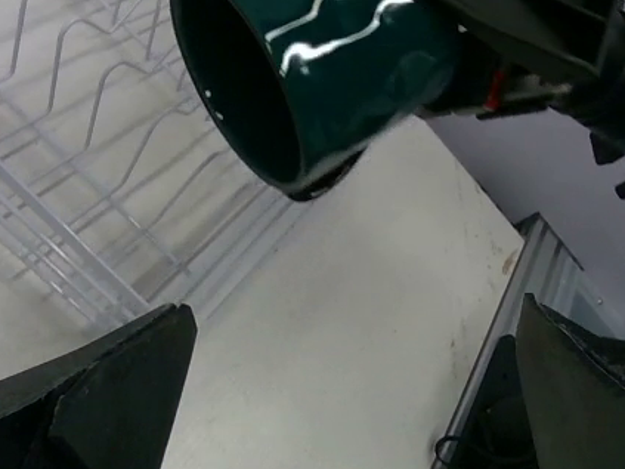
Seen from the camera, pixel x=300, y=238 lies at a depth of 47.7 cm.
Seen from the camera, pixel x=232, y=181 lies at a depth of 45.6 cm.
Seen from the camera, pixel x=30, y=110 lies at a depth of 39.0 cm.
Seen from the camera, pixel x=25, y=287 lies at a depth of 34.8 cm.
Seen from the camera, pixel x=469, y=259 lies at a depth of 59.3 cm.
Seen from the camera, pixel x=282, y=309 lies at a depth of 44.0 cm.
